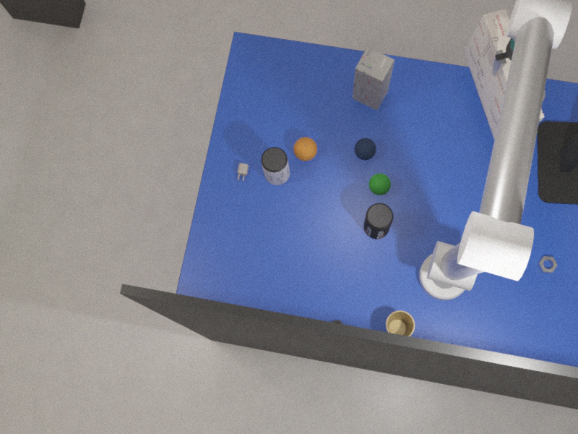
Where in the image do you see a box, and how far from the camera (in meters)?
[372,78], 1.810 meters

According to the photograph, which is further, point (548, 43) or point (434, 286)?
point (434, 286)

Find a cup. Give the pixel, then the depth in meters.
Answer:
[400,323], 1.842 meters

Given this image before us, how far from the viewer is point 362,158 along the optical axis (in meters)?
1.92

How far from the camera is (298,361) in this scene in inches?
102.17

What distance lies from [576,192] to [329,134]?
0.65m

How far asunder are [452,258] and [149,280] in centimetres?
147.1

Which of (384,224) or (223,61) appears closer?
(384,224)

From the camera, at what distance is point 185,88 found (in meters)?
2.86

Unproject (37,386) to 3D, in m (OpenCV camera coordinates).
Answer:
(-0.886, 0.596, 2.617)

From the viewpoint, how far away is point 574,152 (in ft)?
5.92

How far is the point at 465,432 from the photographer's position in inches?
98.93

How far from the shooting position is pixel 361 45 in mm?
2867

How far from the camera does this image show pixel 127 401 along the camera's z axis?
2.59 meters

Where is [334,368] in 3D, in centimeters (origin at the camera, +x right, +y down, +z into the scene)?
(15.7, 52.6, 258.4)

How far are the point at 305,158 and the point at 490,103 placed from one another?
480mm

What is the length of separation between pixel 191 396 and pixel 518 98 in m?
1.67

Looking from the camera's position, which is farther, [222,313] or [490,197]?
[222,313]

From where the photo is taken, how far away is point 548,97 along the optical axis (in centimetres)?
196.7
